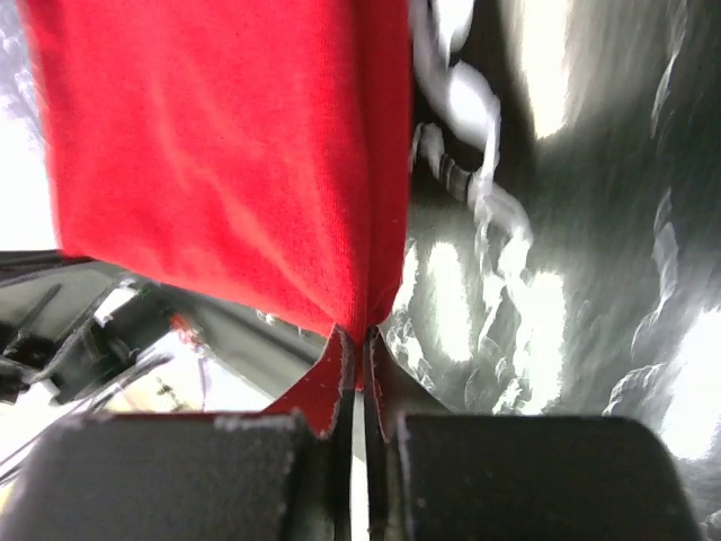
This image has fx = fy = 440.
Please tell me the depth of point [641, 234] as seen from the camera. Around 119 millimeters.
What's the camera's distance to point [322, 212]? Around 141 millimeters.
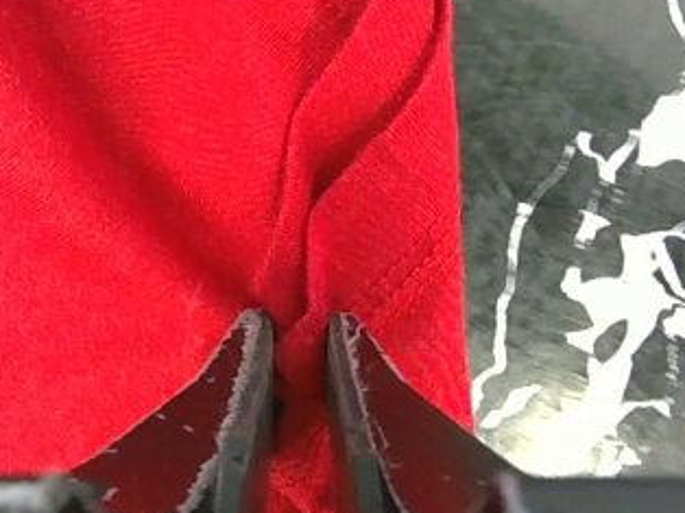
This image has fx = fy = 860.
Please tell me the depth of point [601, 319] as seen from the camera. Around 163 millimeters.
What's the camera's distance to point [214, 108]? Around 144 millimeters.
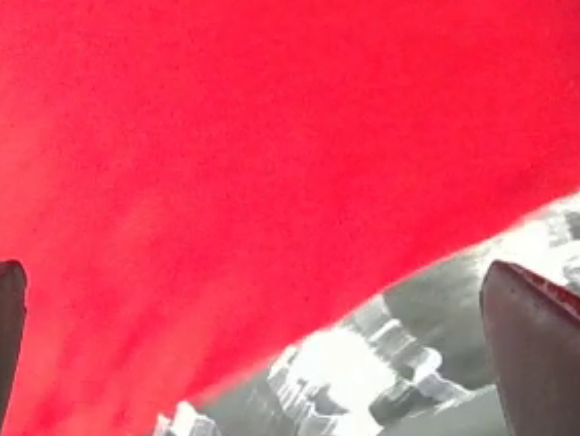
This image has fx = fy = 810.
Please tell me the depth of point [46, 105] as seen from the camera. Around 236 millimeters.
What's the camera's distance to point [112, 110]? Around 230 millimeters.
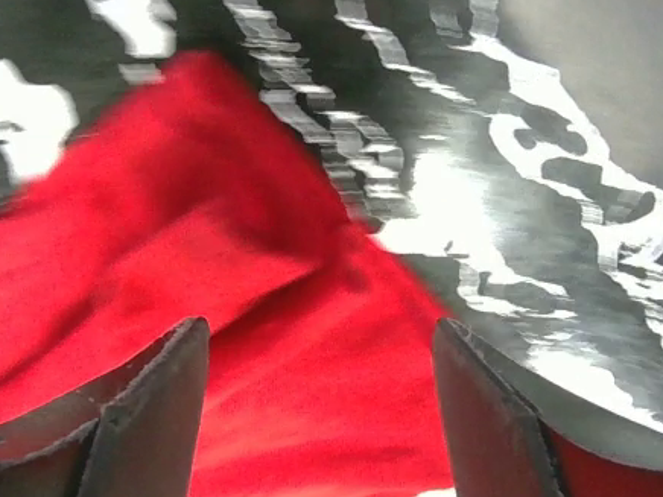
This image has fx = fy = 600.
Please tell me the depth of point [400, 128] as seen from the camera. Around 196 millimeters.
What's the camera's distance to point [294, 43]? Around 185 millimeters.
